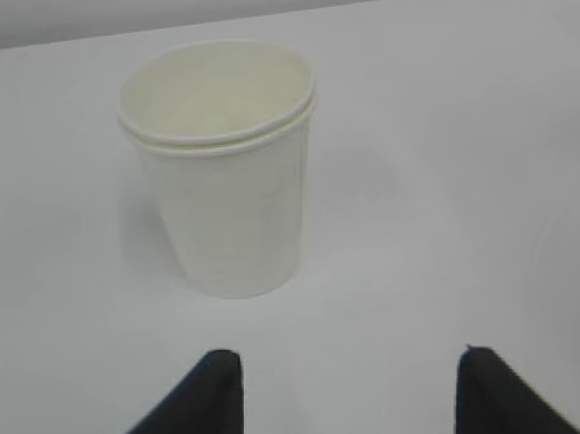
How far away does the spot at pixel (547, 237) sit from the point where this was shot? 29.7 cm
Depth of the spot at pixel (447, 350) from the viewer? 25.2 cm
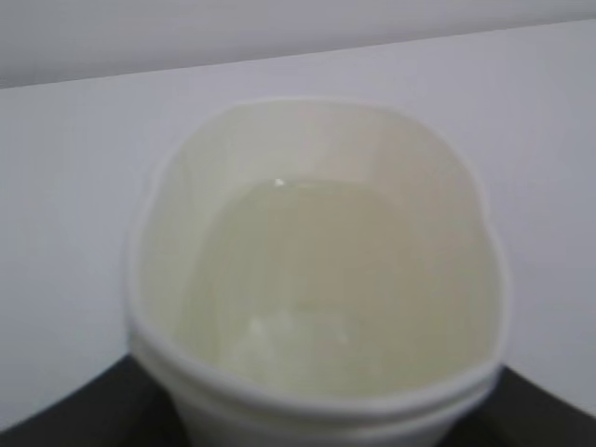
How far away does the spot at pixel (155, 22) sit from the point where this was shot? 36.9 cm
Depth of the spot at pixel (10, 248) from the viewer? 21.6 cm
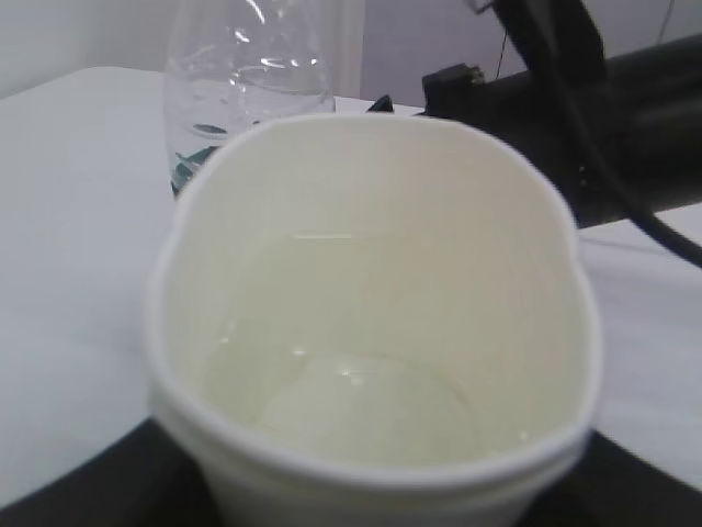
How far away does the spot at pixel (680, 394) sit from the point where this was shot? 22.0 cm
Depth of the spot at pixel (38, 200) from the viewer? 32.4 cm
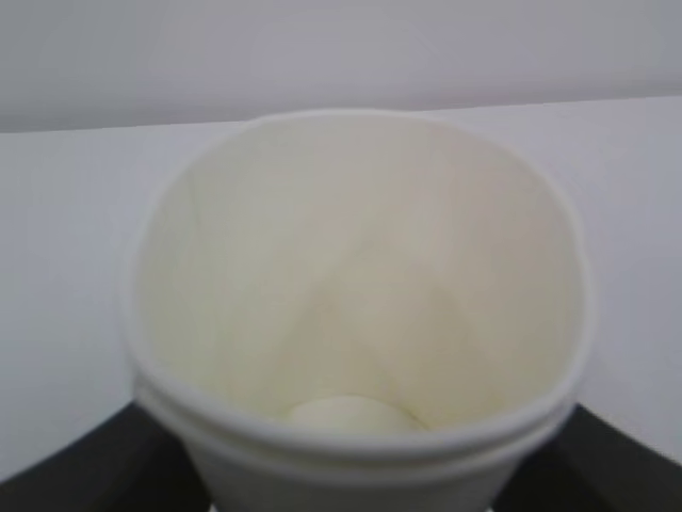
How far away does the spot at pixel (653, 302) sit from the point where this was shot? 17.8 cm
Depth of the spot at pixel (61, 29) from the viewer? 29.2 cm
